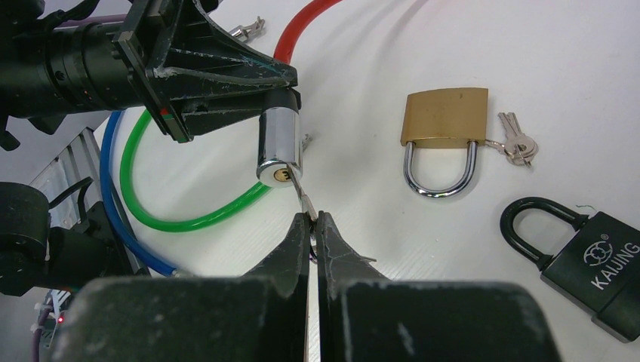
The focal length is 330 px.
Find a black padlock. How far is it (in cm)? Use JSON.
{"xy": [592, 271], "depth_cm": 17.9}
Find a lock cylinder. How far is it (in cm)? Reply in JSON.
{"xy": [281, 132], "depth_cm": 17.5}
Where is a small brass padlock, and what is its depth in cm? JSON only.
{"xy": [445, 112], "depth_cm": 27.2}
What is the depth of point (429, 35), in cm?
33.7
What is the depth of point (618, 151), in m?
0.222
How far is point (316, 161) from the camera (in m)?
0.327
